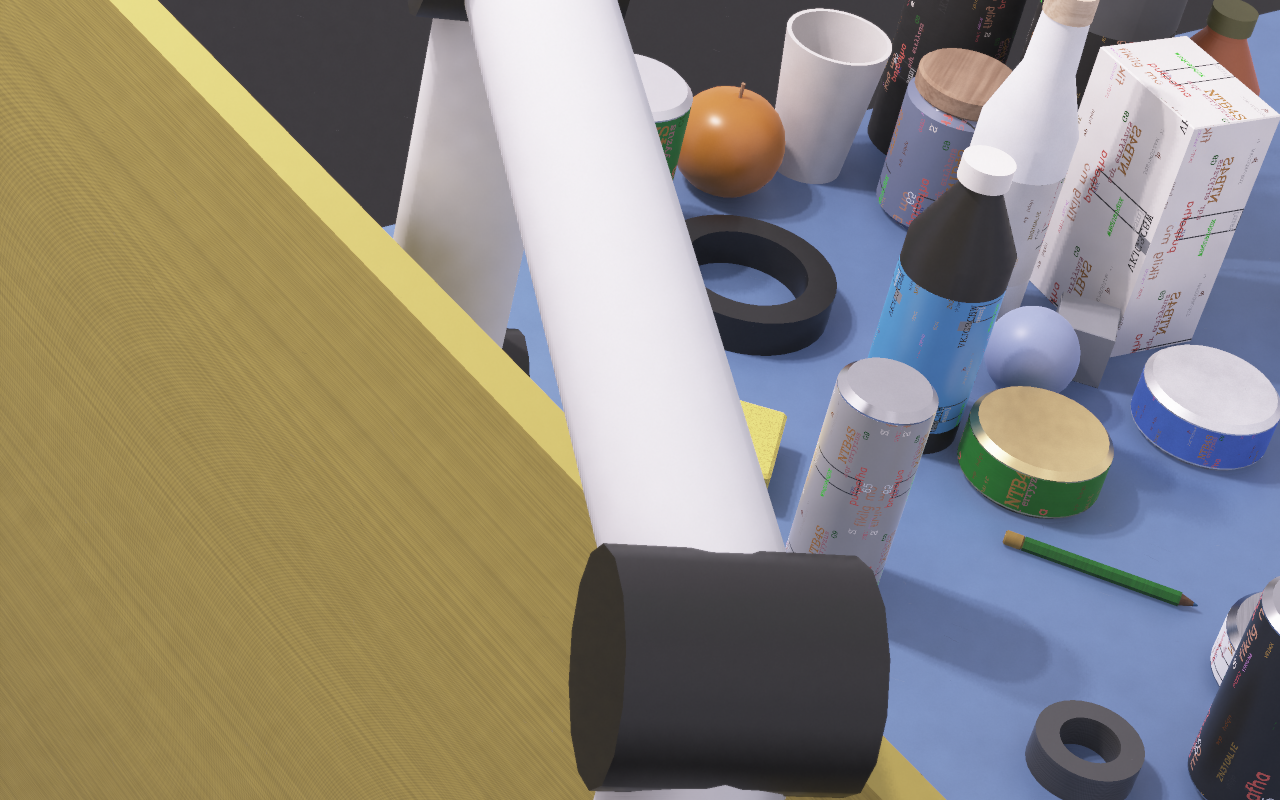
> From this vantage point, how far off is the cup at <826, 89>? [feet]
5.6 ft.
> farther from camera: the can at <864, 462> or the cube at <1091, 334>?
The cube.
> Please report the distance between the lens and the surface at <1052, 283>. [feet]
5.6 ft.
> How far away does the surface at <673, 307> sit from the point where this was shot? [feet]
2.8 ft.
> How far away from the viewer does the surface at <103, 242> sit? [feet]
4.0 ft.
